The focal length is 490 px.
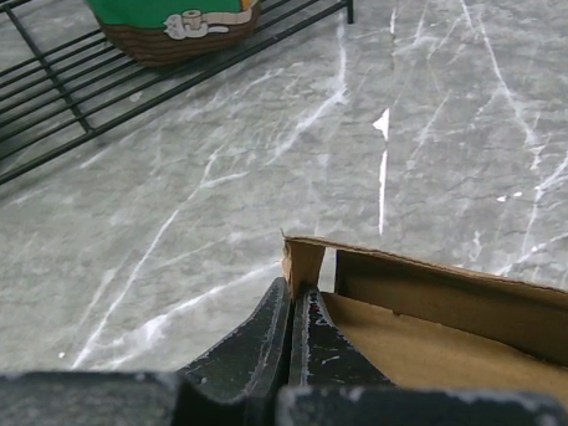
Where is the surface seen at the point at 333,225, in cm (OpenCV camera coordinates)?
(2.9, 0.7, 27.7)

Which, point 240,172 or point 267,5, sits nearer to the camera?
point 240,172

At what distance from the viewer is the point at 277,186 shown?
29.8 centimetres

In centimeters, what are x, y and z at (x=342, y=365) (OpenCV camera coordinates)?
(1.0, 2.6, 8.1)

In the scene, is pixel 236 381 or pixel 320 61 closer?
pixel 236 381

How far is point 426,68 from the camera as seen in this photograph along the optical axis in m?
0.344

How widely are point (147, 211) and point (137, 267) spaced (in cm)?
3.8

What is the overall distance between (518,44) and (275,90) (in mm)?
182

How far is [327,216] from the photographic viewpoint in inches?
11.06

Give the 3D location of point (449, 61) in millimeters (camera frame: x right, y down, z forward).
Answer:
(119, -109, 347)

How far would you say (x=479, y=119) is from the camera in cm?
31.1

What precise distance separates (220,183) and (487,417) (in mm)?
281

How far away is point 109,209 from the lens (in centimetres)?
30.2

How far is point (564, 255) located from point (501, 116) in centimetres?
10.6

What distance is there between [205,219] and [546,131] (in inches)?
8.66

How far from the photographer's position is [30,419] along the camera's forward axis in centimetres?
3.2

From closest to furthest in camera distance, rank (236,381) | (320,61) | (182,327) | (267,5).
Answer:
(236,381)
(182,327)
(320,61)
(267,5)

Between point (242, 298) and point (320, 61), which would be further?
point (320, 61)

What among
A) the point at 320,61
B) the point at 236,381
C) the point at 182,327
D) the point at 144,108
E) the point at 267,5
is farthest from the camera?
the point at 267,5

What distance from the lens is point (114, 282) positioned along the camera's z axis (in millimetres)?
272

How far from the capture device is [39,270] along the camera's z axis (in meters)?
0.282

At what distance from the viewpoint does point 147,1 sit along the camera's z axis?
311 mm

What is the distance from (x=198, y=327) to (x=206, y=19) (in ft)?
0.661
